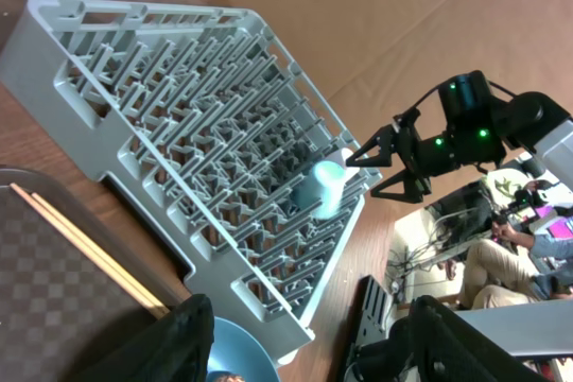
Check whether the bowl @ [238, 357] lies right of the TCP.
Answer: no
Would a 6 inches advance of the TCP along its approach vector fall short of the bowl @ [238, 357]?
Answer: yes
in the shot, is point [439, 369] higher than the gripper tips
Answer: no
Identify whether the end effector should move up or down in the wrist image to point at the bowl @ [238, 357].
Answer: down
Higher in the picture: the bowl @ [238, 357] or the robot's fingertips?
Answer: the robot's fingertips
